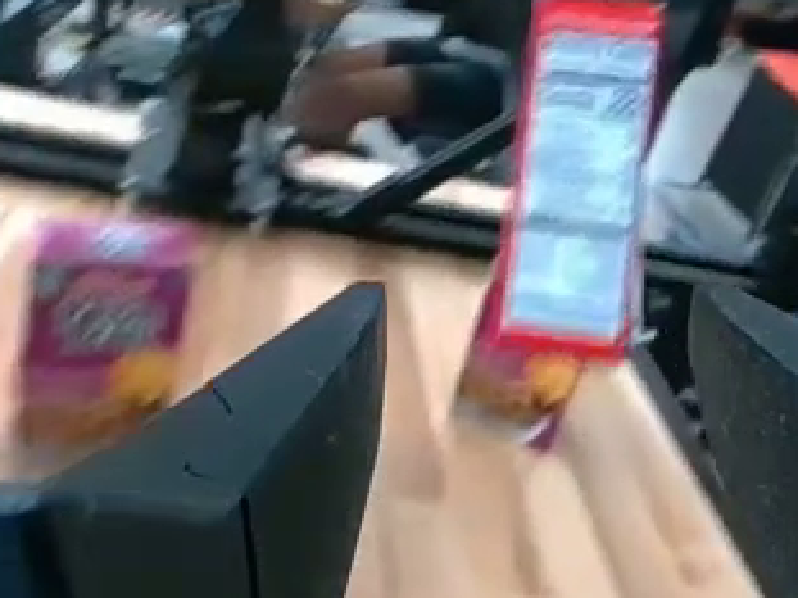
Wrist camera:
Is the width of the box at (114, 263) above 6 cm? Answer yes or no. yes
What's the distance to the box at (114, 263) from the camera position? Around 392 mm.
